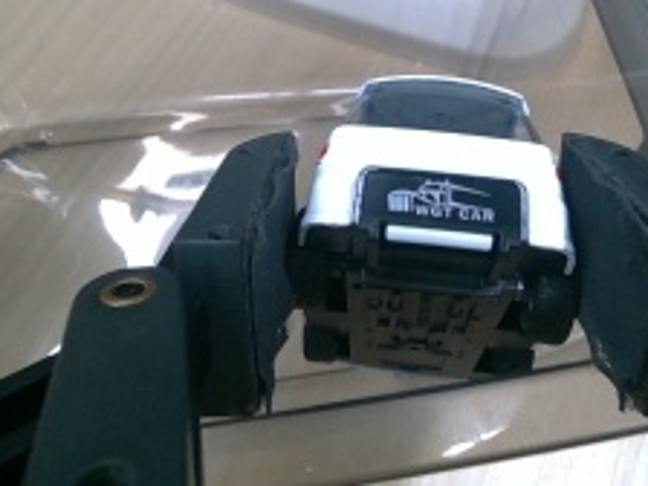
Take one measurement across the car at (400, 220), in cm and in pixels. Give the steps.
Real span ≈ 3.8 cm
Endpoints: (305, 210), (569, 240)
Span in pixels = sqrt((569 - 305)^2 + (240 - 210)^2) = 266 px
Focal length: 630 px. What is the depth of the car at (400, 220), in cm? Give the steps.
Distance = focal length * real span / span in pixels = 630 * 3.8 / 266 = 9.0 cm
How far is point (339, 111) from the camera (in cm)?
25.9
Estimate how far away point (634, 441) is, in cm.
20.5
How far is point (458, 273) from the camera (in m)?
0.09
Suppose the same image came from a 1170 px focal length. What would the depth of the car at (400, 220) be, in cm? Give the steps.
Distance = focal length * real span / span in pixels = 1170 * 3.8 / 266 = 16.7 cm
